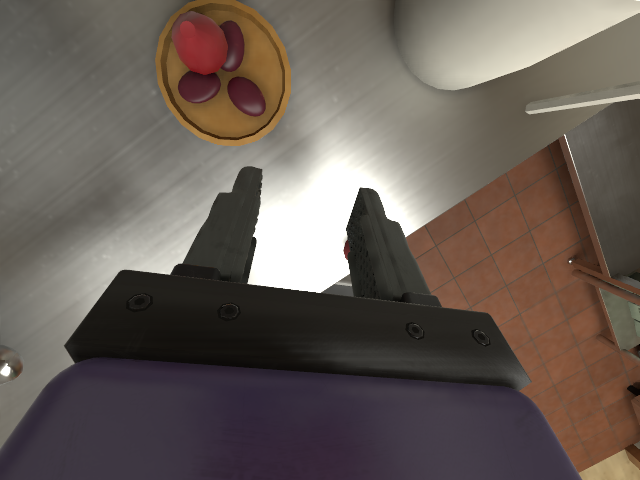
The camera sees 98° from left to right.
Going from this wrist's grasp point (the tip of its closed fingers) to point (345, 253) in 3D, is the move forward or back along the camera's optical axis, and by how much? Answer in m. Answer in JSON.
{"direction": "forward", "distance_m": 0.092}

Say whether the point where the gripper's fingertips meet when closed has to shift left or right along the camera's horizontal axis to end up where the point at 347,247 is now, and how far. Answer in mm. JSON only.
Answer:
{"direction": "right", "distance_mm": 30}

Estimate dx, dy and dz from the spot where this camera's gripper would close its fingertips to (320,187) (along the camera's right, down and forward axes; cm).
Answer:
(0.7, -2.3, 8.3)

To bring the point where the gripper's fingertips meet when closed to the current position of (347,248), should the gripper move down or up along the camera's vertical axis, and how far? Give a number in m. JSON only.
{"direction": "down", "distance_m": 0.029}

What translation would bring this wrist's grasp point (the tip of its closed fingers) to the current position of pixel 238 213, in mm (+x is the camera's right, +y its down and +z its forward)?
(-24, 11, -48)

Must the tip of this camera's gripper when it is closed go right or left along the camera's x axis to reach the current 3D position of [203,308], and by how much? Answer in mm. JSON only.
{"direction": "left", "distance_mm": 18}

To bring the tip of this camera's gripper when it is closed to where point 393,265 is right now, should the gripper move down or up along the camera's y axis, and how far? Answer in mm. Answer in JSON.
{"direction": "down", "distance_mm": 31}

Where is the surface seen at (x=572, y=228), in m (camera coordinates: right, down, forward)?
(1.180, -0.054, 1.304)

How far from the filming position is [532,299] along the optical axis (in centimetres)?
140.9

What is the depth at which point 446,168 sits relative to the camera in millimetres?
240

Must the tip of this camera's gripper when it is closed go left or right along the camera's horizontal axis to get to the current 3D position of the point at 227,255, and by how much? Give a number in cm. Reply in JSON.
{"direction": "left", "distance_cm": 2.2}

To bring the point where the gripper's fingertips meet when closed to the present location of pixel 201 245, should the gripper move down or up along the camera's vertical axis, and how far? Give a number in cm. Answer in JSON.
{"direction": "down", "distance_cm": 2.3}

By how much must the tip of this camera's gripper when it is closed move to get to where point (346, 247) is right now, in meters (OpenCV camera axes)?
(0.030, 0.028, 0.090)

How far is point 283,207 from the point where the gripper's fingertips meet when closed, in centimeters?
8.9

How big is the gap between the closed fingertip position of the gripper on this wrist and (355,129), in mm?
104

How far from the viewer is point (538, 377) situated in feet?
5.20

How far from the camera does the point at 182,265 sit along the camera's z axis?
78 mm
